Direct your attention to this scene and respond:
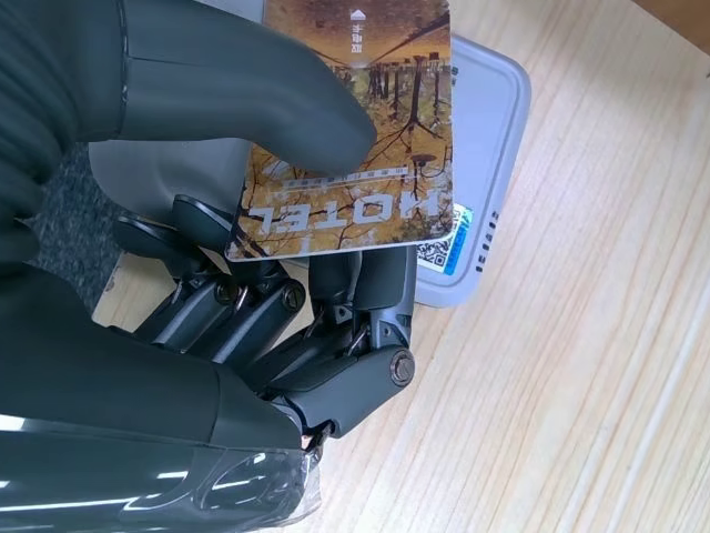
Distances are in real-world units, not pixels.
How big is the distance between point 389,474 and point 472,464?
0.117ft

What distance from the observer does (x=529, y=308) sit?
200 mm

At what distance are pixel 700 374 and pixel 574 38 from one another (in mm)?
164

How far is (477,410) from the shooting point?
197 mm

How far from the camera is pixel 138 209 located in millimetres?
148

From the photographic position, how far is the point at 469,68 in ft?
0.598

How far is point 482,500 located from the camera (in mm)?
200

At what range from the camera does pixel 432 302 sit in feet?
0.602

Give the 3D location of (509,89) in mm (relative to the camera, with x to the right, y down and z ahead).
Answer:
(60, -69, 185)

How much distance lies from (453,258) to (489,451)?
0.085m

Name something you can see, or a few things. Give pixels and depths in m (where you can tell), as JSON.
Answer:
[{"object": "white card reader", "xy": [486, 133], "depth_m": 0.185}, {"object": "brown-and-gold card printed HOTEL", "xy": [403, 139]}]

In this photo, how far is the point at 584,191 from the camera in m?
0.202

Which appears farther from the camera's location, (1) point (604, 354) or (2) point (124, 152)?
(1) point (604, 354)

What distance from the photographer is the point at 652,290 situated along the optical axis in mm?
211

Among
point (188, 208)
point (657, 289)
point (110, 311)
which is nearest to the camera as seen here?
point (188, 208)

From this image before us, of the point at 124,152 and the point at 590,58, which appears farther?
the point at 590,58

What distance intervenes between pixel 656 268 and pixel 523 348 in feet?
0.241

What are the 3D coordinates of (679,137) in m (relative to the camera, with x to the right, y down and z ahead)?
(0.145, -0.058, 0.209)
